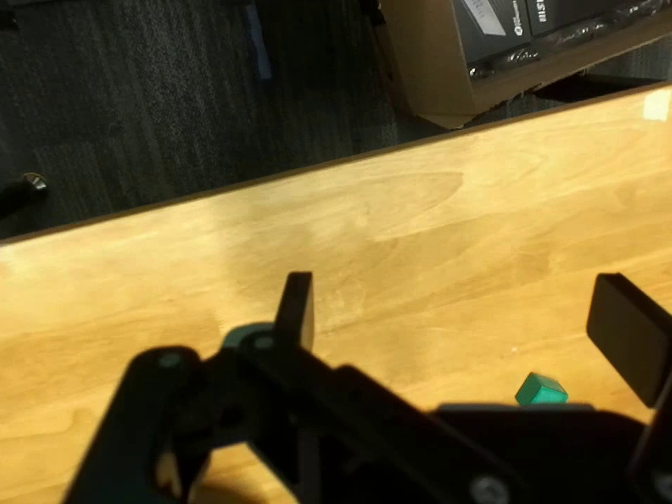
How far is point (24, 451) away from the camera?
465 mm

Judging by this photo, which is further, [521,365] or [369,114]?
[369,114]

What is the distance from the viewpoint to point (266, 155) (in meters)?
1.14

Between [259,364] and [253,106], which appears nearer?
[259,364]

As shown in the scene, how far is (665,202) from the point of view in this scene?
1.477 feet

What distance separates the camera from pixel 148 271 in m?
0.42

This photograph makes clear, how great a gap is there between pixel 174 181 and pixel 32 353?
745 mm

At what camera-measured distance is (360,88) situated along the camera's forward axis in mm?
1104

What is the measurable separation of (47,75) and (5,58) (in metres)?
0.08

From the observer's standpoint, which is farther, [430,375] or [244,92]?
[244,92]

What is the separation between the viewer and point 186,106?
1083 millimetres

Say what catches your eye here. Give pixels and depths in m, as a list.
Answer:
- green block [542, 389]: 0.499 m

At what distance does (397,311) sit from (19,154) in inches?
37.84

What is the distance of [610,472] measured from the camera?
0.08 m

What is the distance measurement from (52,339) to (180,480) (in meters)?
0.40

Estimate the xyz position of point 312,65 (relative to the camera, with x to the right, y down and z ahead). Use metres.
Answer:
(-0.048, -0.390, 1.078)

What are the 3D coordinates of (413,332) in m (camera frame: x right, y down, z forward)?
(0.072, 0.074, 0.473)

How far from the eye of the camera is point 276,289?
17.32 inches
